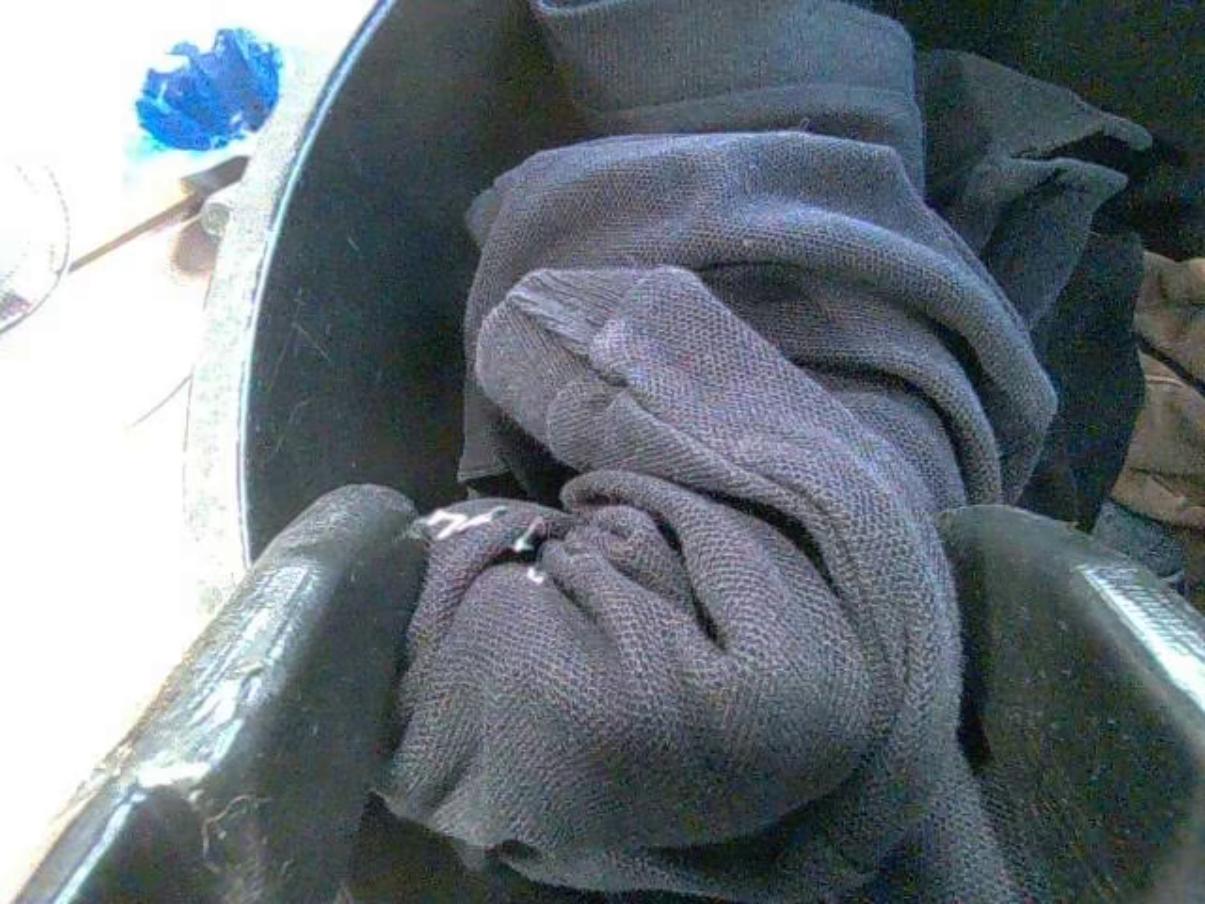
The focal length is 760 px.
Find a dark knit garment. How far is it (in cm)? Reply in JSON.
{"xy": [680, 682], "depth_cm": 7.0}
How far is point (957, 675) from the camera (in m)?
0.076
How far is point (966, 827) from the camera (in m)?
0.080
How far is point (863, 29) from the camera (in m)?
0.166
